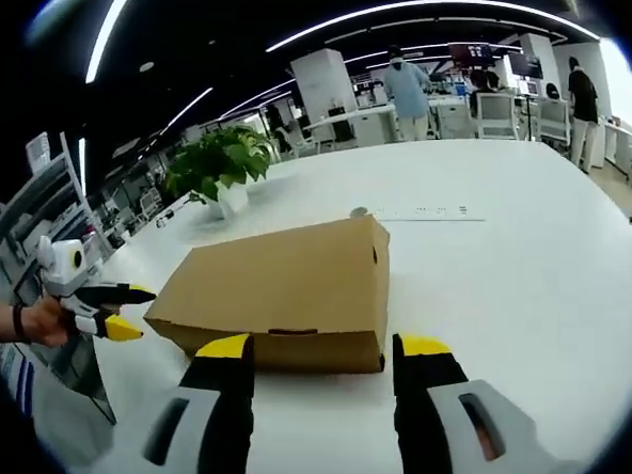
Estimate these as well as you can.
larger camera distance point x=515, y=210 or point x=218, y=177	Point x=218, y=177.
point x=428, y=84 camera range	1864 millimeters.
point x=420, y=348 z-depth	85 millimeters.
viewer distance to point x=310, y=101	4910 millimeters.
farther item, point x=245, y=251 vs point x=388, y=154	Point x=388, y=154.
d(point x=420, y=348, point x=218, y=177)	648 millimeters.
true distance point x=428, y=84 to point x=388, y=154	2065 millimeters.
